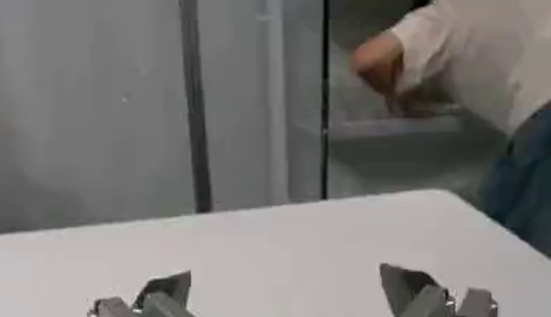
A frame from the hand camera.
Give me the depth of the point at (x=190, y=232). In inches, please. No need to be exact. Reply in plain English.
The estimated depth of the point at (x=190, y=232) from the camera is 23 in.

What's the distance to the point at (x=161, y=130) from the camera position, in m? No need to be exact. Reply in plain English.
The point at (x=161, y=130) sits 1.84 m from the camera.

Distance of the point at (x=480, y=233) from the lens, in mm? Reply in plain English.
Relative to the camera, the point at (x=480, y=233) sits at a depth of 555 mm.

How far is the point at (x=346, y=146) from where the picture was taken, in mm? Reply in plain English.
The estimated depth of the point at (x=346, y=146) from the camera is 1712 mm.

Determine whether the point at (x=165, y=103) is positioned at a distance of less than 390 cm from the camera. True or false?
True

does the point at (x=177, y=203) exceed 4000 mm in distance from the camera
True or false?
False

